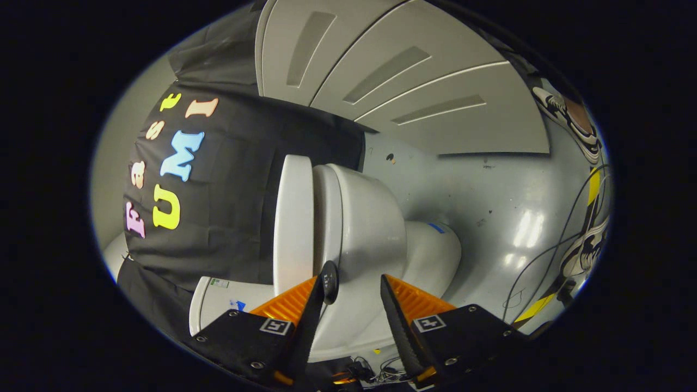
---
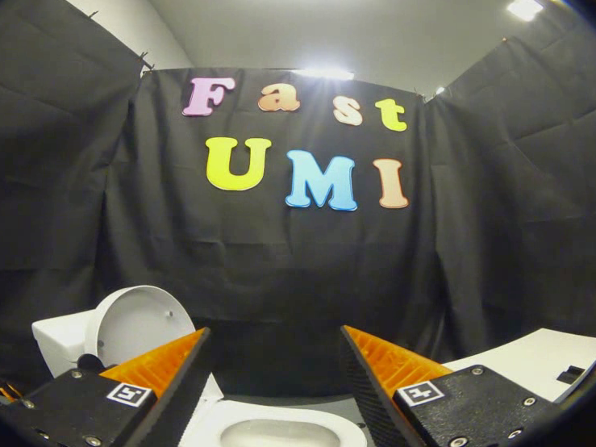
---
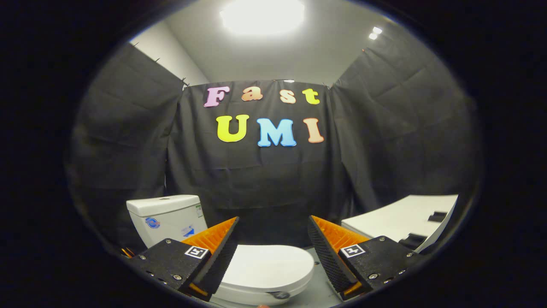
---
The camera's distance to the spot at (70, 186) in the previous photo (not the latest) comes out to 80.3 centimetres.
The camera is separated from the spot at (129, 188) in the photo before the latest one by 103.1 centimetres.
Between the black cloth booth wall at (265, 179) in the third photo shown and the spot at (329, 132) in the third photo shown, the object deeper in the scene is the spot at (329, 132) in the third photo shown.
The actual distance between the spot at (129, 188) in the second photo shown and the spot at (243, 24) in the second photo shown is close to 237.3 centimetres.
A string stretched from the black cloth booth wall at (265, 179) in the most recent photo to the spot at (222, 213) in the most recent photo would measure 47.5 centimetres.
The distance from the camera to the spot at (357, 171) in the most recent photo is 94.3 centimetres.
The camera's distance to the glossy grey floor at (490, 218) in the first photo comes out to 34.4 centimetres.
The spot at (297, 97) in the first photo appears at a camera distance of 28.8 centimetres.
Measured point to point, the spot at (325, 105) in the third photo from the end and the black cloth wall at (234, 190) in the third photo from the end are 81.3 centimetres apart.
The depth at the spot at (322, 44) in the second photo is 222.5 centimetres.
